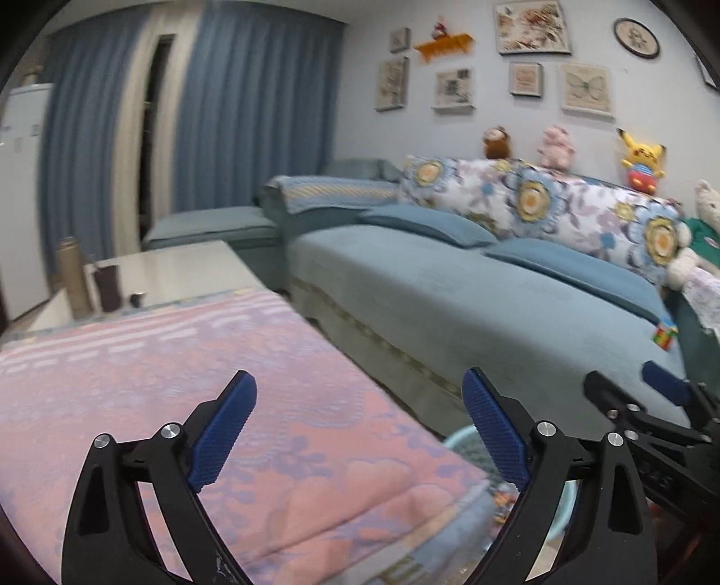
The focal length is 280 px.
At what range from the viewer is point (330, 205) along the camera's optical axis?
126.4cm

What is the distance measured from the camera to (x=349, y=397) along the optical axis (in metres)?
0.313

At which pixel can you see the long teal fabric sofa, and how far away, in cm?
(473, 288), 63.9 cm

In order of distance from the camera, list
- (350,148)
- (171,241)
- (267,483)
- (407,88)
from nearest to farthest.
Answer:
(267,483) < (171,241) < (407,88) < (350,148)

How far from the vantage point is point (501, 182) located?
1001 millimetres

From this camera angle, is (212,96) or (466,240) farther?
(212,96)

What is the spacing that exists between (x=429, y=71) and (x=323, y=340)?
1.944 meters

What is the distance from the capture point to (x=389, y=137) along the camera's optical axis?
184.7 cm

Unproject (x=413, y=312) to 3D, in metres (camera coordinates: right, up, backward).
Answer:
(0.134, -0.037, -0.689)

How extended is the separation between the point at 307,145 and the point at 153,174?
4.663 ft

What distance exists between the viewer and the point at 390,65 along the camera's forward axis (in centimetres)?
160.0

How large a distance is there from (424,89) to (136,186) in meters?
2.276

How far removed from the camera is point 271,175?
2.203 metres

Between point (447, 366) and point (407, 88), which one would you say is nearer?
point (447, 366)

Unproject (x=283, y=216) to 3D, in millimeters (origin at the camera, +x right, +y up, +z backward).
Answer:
(-370, 391, -1271)

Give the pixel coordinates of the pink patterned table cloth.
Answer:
(180,405)

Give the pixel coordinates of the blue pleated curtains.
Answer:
[257,113]

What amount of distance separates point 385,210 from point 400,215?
123 mm

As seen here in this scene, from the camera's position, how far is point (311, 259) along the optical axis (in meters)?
1.101

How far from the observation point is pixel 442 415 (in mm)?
658
